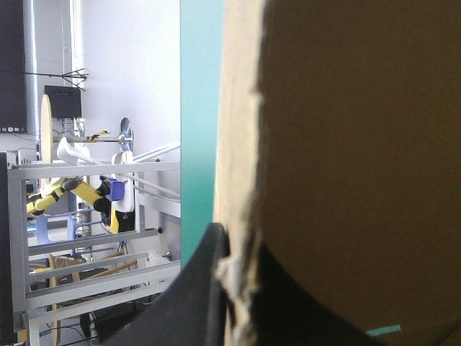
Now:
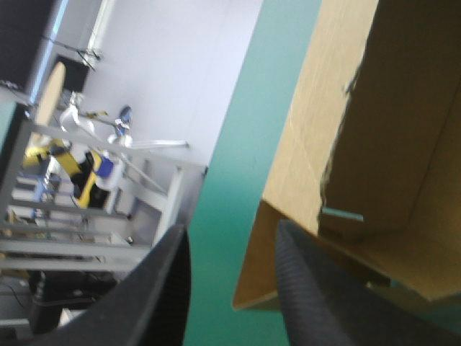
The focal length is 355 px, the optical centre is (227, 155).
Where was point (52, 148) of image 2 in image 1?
[64, 183]
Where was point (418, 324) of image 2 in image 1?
on the gripper
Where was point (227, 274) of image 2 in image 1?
hidden
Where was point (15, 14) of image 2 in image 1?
out of view
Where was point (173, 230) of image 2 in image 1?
on the gripper
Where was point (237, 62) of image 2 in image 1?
hidden
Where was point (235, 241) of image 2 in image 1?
hidden
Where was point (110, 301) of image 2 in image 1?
on the gripper
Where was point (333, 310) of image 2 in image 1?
on the gripper
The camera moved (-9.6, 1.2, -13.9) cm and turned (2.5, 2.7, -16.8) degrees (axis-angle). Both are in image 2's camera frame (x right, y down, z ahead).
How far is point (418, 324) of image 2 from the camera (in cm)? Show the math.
In image 1: it moves with the camera, so can't triangulate
Depth ≈ 6.2 cm
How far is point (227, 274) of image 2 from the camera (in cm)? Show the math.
In image 1: hidden, so can't triangulate
Depth ≈ 60.7 cm
